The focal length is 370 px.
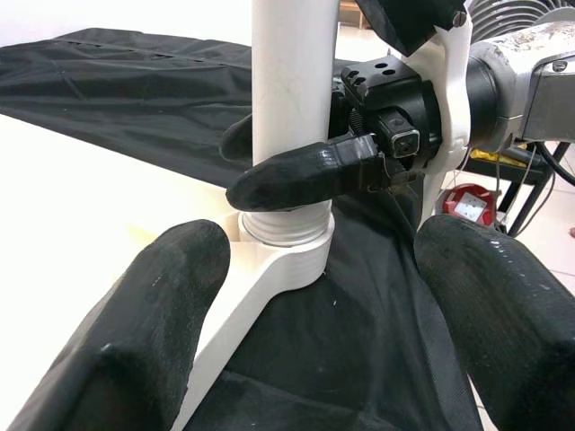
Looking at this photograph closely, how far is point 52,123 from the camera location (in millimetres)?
365

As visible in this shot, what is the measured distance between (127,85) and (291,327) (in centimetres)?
38.6

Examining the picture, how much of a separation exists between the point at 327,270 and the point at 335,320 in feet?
0.12

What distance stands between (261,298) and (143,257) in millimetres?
126

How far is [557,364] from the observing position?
5.5 centimetres

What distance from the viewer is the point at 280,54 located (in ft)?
0.50

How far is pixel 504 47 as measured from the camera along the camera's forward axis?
0.19m

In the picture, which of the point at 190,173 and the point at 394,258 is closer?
the point at 394,258

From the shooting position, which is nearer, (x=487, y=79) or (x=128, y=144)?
(x=487, y=79)

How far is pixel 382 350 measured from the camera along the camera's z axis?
0.18 meters

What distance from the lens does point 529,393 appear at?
59 mm

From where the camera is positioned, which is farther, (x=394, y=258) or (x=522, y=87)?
(x=394, y=258)

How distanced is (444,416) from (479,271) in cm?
11.4

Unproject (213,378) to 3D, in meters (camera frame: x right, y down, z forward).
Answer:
(-0.036, 0.074, 0.164)

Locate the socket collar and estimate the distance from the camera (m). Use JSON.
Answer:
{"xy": [285, 235], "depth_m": 0.192}

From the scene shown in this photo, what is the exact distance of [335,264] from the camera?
22.7 cm

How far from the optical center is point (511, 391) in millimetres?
62

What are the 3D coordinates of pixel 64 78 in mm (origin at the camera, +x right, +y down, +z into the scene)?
(-276, -167, 433)
